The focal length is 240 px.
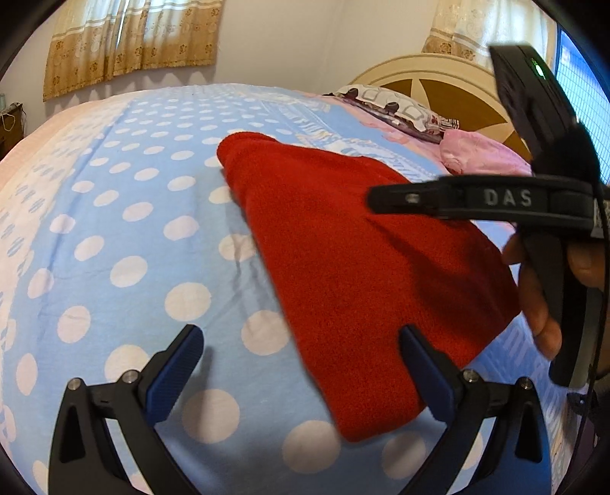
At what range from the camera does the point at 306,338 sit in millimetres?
114

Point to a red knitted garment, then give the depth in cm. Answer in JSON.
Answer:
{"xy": [354, 262], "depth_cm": 13.4}

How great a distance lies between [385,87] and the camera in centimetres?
108.9

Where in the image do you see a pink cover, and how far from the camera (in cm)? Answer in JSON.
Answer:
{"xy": [480, 152], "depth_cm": 45.8}

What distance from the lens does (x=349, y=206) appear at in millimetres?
168

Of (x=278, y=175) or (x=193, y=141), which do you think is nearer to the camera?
(x=278, y=175)

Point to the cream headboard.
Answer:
(431,72)

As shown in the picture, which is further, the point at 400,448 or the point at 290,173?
the point at 290,173

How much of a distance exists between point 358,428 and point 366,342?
0.044 meters

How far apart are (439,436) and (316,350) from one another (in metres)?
0.111

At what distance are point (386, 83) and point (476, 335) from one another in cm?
156.7

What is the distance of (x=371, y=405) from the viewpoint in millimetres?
88

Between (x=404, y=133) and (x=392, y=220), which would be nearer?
(x=392, y=220)

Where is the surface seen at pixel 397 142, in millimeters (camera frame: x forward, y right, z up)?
(576, 294, 347)

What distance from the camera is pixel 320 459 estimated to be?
8.8 cm

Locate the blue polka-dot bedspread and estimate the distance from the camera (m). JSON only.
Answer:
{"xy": [126, 236], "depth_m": 0.157}

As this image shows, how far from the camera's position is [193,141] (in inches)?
11.43

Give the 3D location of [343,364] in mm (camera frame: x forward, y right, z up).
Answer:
(102, 22, -50)

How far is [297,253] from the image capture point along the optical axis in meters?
0.138

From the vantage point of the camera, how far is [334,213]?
157mm

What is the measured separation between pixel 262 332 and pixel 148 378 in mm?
78
